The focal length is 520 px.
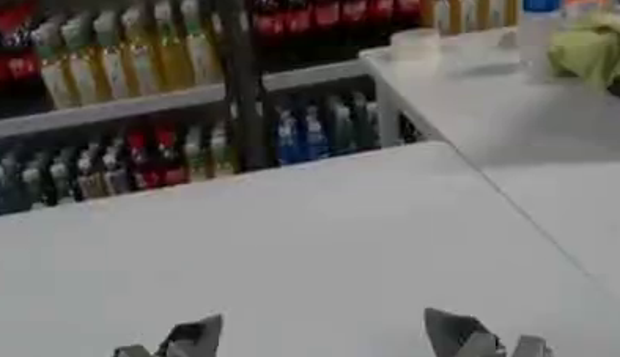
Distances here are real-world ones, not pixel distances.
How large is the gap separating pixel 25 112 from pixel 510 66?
1.124 metres

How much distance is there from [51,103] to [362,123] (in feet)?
2.651

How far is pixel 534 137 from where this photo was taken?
0.646 meters

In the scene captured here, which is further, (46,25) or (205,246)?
(46,25)

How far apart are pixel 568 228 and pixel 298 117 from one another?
111.9 cm

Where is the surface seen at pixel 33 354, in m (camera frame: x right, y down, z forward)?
(-0.212, 0.135, 0.389)

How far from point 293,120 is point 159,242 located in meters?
0.999

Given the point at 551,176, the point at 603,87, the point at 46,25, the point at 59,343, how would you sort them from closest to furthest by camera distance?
the point at 59,343 < the point at 551,176 < the point at 603,87 < the point at 46,25

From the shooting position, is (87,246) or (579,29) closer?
(87,246)

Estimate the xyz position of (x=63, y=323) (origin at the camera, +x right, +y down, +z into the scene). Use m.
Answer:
(-0.203, 0.119, 0.420)

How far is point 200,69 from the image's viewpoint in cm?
134.8

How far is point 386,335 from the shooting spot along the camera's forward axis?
0.361 metres

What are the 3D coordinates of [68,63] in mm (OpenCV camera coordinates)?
(-599, -282, 1314)

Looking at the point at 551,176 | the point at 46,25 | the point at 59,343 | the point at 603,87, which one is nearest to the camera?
the point at 59,343

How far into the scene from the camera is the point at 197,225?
0.544m

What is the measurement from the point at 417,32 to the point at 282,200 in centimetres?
69.1

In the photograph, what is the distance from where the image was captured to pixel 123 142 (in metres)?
1.507

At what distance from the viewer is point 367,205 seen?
540mm

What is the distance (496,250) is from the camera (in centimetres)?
44.1

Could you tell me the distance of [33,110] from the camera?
1.312 m

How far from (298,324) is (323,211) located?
0.575 feet

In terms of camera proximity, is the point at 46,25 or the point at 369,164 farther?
the point at 46,25

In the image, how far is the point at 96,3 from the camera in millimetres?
1547
